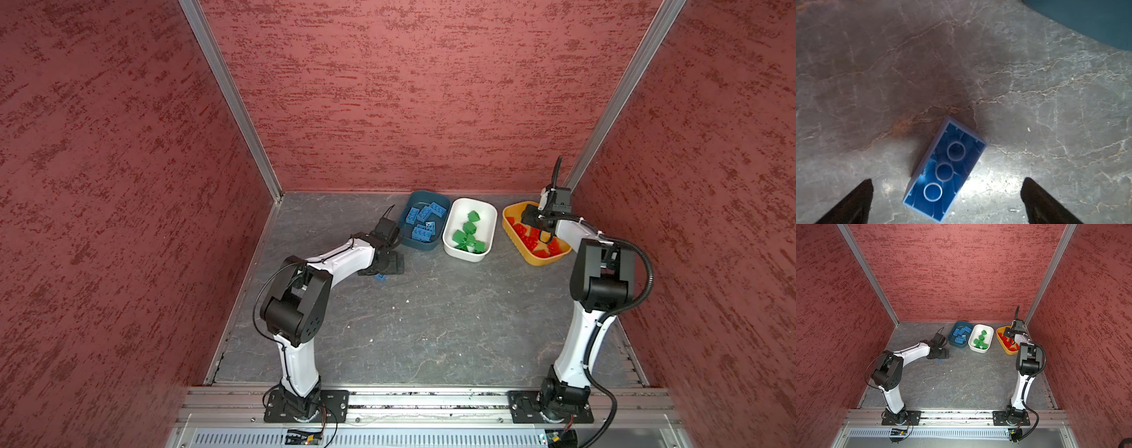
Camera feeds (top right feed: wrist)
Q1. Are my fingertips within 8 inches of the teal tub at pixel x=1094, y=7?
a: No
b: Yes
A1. b

